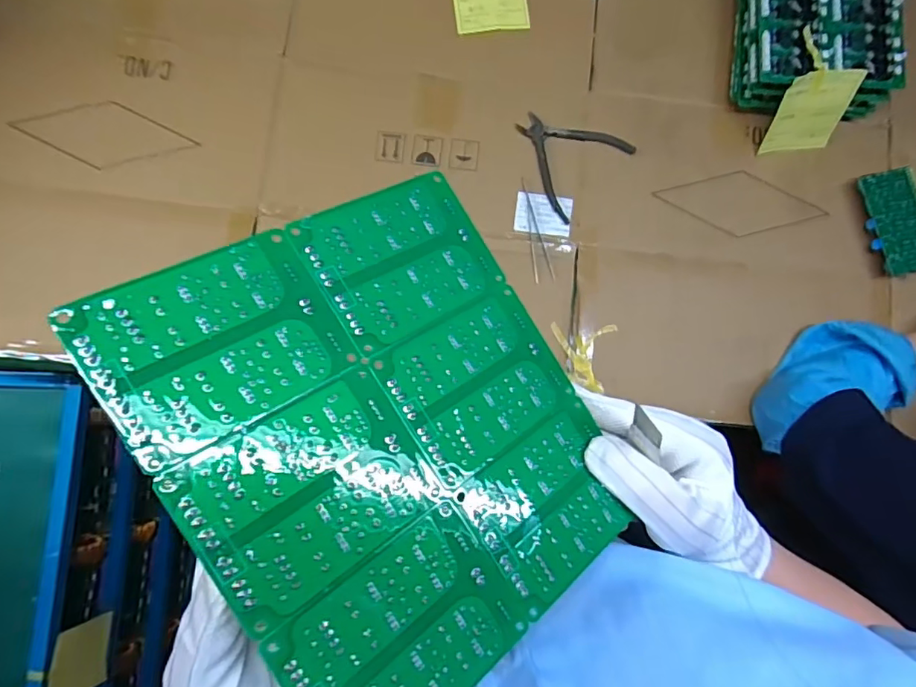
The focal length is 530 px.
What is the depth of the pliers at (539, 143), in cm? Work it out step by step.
Opposite edges: (515, 124), (636, 151)
Real size across the view: about 15.6 cm
Size in pixels = sqrt((636 - 515)^2 + (151 - 124)^2) = 124 px
Distance from the camera = focal length * real size / size in pixels = 530 * 15.6 / 124 = 66.7 cm
